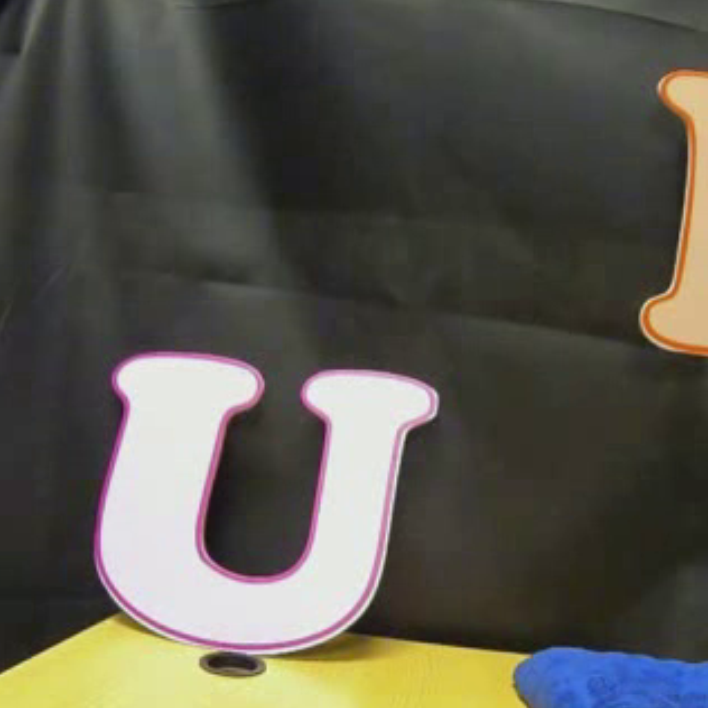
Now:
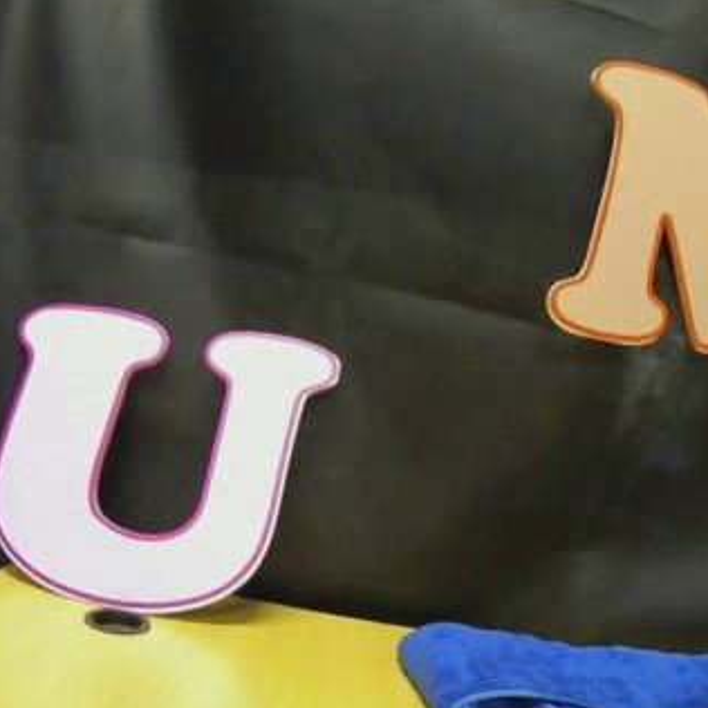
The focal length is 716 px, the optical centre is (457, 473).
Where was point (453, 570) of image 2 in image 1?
[567, 594]
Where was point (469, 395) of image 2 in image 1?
[569, 418]
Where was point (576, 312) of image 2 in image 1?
[670, 328]
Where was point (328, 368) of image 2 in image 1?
[426, 401]
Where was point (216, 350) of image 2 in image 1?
[312, 390]
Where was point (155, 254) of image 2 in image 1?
[241, 297]
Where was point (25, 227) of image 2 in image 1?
[106, 278]
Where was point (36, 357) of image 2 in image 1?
[132, 407]
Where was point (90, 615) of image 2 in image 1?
[205, 659]
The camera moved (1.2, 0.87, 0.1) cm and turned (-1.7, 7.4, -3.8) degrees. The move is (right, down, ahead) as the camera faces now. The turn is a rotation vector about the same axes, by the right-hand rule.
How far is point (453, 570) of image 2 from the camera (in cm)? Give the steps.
Match in image 1: (567, 594)
Lens distortion: too large to triangulate
Estimated depth ≈ 66.8 cm
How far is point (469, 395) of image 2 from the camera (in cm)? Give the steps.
Match in image 1: (569, 418)
Lens distortion: too large to triangulate
Estimated depth ≈ 63.6 cm
